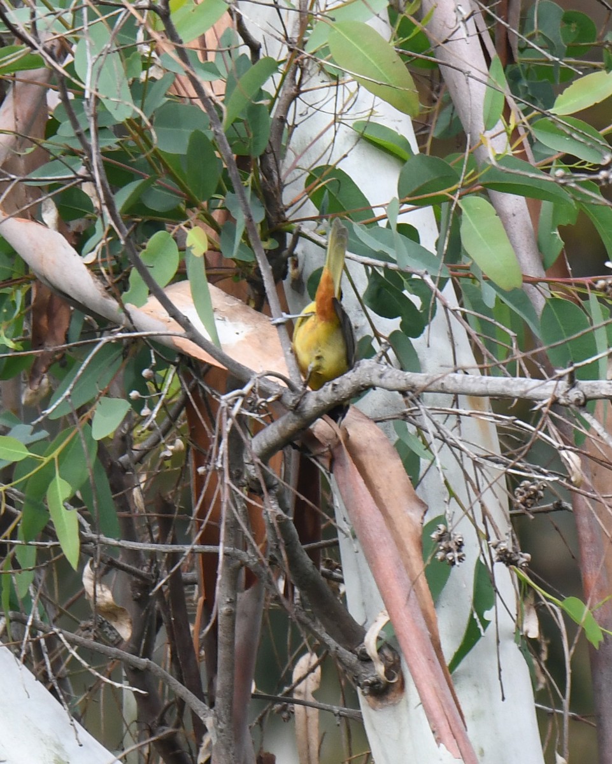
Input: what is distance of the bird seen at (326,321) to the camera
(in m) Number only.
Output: 1.007
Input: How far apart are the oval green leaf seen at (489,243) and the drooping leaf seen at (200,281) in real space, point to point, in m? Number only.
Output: 0.204
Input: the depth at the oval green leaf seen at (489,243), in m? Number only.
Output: 0.858
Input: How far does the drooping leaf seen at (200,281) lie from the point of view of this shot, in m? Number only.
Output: 0.842
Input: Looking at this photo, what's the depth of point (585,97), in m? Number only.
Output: 0.857
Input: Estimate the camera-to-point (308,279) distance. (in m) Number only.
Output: 1.070
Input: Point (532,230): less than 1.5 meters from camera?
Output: yes
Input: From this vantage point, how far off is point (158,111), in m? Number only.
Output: 0.944
